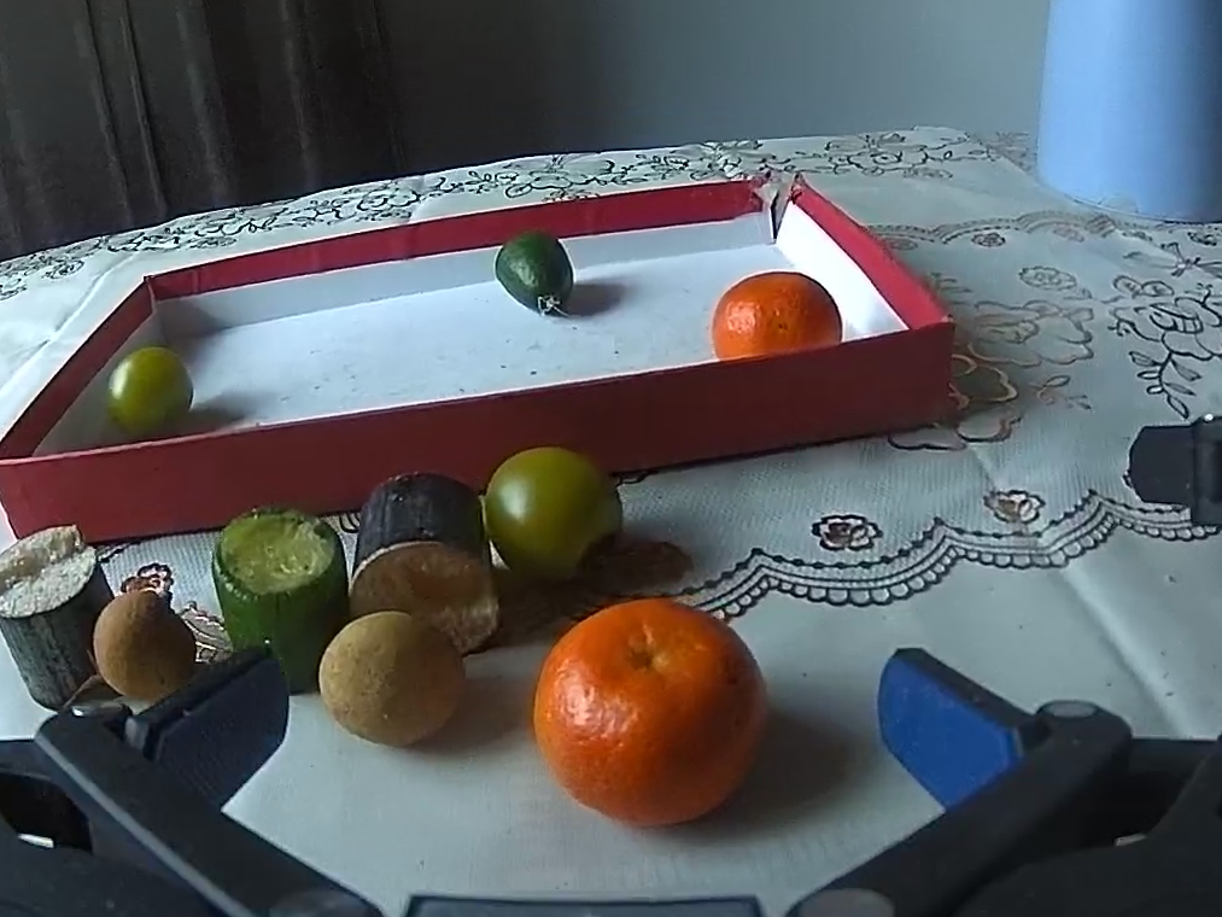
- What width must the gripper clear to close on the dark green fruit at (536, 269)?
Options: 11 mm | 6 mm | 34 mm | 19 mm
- 34 mm
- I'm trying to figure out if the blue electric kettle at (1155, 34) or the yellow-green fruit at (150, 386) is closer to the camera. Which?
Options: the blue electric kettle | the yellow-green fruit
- the yellow-green fruit
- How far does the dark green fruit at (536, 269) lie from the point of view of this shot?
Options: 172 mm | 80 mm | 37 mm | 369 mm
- 369 mm
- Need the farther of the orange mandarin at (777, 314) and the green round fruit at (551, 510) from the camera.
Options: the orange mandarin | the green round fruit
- the orange mandarin
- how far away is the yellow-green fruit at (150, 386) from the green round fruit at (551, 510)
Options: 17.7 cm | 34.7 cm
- 17.7 cm
